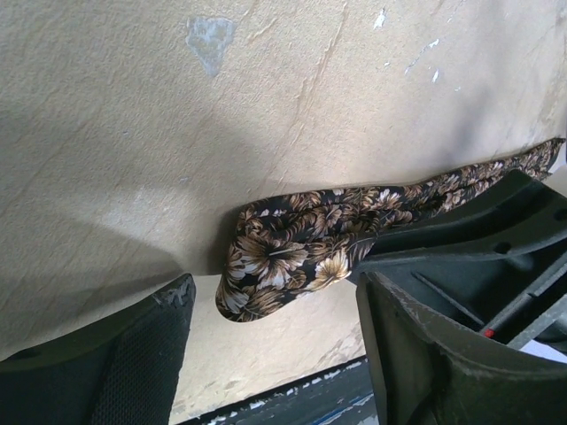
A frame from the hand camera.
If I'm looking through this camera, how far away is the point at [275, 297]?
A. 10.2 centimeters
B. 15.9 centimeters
B
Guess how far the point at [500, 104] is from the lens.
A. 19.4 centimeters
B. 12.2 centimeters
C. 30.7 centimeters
C
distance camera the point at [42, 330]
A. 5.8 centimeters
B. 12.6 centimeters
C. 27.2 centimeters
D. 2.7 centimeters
B
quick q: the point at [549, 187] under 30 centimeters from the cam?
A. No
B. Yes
B
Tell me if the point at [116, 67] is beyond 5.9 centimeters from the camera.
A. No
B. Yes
B
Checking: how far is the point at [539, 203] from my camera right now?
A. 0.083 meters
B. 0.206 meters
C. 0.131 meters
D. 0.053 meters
B
